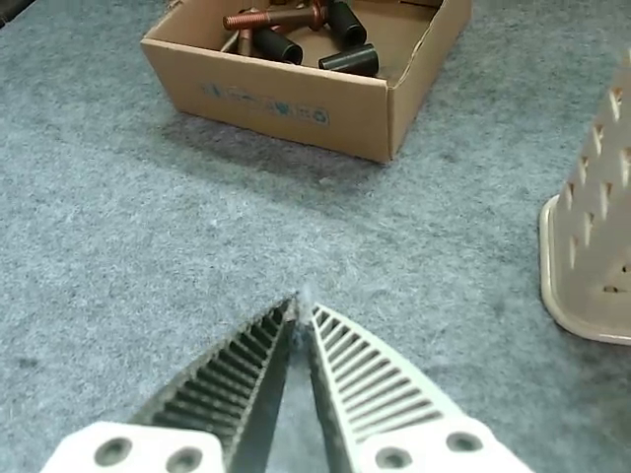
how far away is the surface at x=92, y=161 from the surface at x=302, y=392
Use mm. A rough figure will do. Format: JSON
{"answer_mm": 200}
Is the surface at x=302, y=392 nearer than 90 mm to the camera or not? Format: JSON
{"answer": false}
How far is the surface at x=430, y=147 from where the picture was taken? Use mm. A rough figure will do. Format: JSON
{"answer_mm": 244}
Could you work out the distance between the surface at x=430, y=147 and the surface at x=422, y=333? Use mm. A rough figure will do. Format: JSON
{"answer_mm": 108}
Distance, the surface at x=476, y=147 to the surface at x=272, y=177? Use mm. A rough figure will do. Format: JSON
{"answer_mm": 112}
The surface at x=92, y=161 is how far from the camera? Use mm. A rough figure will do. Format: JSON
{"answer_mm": 279}
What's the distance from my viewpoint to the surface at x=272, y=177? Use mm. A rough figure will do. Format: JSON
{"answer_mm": 249}
